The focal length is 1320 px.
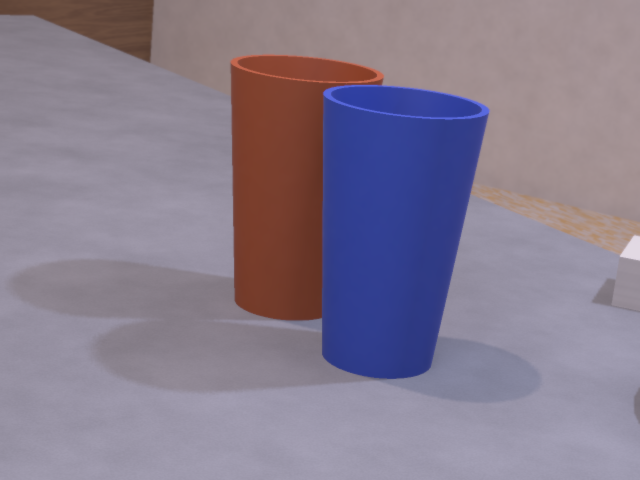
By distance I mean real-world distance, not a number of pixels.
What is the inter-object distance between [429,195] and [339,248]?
43mm

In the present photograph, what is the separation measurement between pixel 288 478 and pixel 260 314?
0.514 ft

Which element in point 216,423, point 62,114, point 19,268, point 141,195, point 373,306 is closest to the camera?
point 216,423

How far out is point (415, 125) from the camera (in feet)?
1.623

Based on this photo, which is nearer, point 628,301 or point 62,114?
point 628,301

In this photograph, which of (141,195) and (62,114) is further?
(62,114)

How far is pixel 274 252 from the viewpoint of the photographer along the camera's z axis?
57.7 centimetres

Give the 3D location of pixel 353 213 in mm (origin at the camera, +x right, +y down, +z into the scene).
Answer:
(13, -10, 514)

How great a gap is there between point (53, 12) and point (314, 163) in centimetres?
391.5

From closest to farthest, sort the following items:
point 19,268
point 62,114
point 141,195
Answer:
point 19,268 → point 141,195 → point 62,114

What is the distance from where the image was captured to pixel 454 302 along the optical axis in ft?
2.083

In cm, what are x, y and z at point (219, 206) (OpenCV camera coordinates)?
(-5.8, -1.9, 76.0)

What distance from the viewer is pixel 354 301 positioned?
1.723 ft

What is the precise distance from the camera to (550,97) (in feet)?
12.920

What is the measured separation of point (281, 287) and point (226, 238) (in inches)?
4.89

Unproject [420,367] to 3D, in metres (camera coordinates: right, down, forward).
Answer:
(0.041, 0.052, 0.540)

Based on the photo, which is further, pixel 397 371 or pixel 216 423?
pixel 397 371

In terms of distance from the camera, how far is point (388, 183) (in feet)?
1.652

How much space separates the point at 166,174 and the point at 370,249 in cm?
32.9

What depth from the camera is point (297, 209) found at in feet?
1.867

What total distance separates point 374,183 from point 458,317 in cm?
13.1

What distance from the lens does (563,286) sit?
0.676 metres

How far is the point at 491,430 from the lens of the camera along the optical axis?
1.624 ft
